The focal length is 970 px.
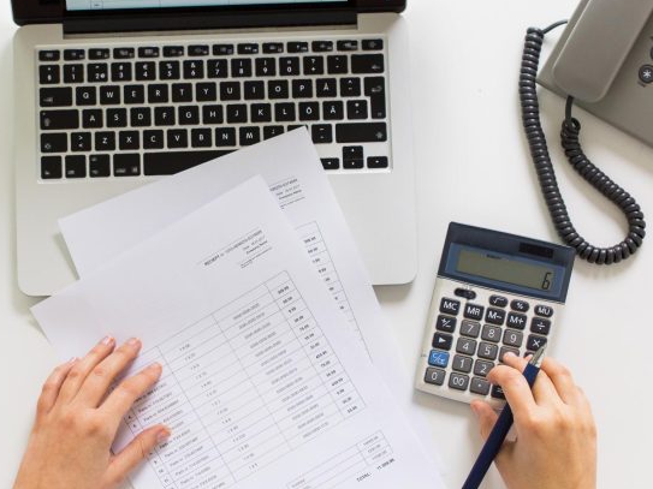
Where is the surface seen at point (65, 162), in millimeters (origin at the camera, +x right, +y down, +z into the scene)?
(-243, -76, 883)

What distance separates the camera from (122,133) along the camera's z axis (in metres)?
0.89

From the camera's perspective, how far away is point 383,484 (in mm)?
890

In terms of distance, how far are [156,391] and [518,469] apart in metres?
0.34

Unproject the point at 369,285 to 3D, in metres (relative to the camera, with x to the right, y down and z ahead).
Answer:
(0.04, 0.04, 0.91)

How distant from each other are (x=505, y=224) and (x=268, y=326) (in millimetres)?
244

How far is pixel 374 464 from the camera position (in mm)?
893

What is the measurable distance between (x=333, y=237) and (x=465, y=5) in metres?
0.26

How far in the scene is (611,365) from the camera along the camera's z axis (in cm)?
93

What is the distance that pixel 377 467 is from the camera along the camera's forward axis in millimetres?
892

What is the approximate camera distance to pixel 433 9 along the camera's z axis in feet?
3.14

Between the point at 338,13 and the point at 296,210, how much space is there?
0.62 feet

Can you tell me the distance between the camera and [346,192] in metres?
0.91

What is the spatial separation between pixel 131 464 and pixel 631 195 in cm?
53

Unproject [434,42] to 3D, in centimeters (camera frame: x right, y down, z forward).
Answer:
(10, -19, 95)

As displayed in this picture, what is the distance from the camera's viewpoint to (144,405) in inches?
34.9

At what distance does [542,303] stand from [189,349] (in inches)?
12.9

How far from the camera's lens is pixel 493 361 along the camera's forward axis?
0.91 m
